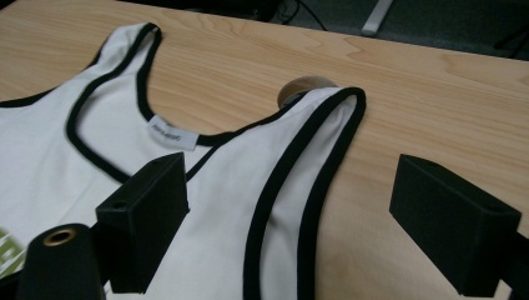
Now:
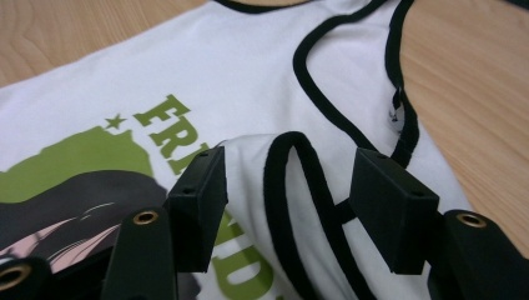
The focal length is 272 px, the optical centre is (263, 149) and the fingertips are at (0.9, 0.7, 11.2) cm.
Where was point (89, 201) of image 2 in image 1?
out of view
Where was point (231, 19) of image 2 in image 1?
[12, 116]
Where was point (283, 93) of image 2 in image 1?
[58, 159]
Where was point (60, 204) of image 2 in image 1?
out of view
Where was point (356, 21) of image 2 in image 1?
[116, 76]
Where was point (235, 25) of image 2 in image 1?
[16, 120]
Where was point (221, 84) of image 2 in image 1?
[10, 173]
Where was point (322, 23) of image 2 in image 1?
[84, 90]
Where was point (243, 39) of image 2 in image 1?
[25, 128]
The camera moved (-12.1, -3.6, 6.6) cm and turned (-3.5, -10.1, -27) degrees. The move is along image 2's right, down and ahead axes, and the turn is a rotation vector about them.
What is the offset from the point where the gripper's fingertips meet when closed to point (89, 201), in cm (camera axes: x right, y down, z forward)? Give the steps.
Same point in image 1: out of view, so can't triangulate
Estimated depth ≈ 13.9 cm
Right of the camera = (x - centre x) · depth / focal length = (89 - 263) · 13.9 / 272 = -8.9 cm
Down from the camera = (y - centre y) · depth / focal length = (201 - 149) · 13.9 / 272 = 2.7 cm
Offset = (right, down, depth) - fingertips = (-8.9, 2.7, 13.9) - (0.9, 0.7, 11.2) = (-9.8, 2.0, 2.7) cm
Between the fingers? no
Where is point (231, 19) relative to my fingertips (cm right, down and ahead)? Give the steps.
Same point in image 1: (12, 116)
Lens distortion: small
Corrected for the turn = (12, 116) rotated by (3.5, 10.1, 27) degrees = (123, 15)
Disparity in x = 123 - 231 = -108 px
Pixels from centre = 123 - 263 = -140 px
Depth = (focal length · move right - pixels from centre · move ahead) / disparity = (272 · (-12.1) - (-140) · 6.6) / (-108) = (-3291.2 - (-924)) / (-108) = -2367.2 / (-108) = 21.9 cm
Right of the camera = (x - centre x) · depth / focal length = (231 - 263) · 21.9 / 272 = -2.6 cm
Down from the camera = (y - centre y) · depth / focal length = (19 - 149) · 21.9 / 272 = -10.5 cm
Offset = (right, down, depth) - fingertips = (-2.6, -10.5, 21.9) - (0.9, 0.7, 11.2) = (-3.5, -11.2, 10.7) cm
Between the fingers? no
